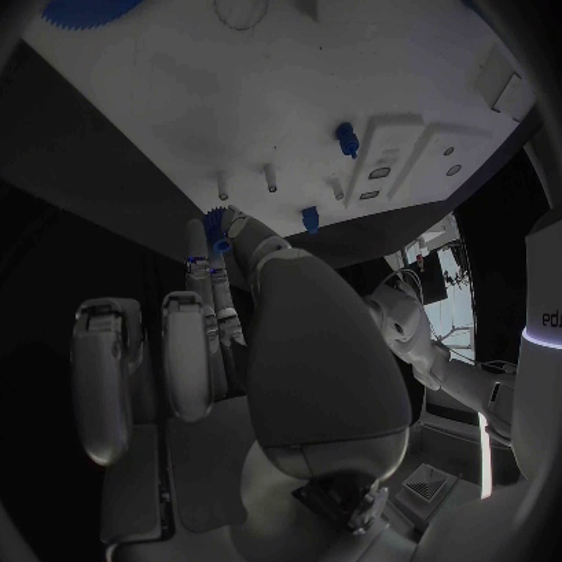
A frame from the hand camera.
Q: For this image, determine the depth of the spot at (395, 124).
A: 11.2 cm.
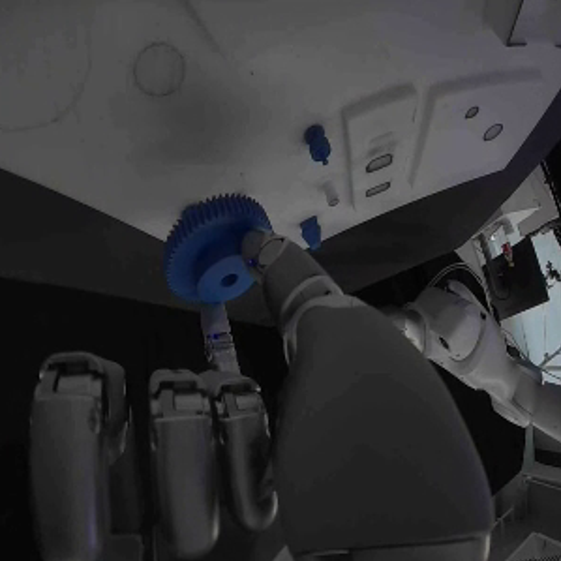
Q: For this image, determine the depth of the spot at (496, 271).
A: 140.1 cm.
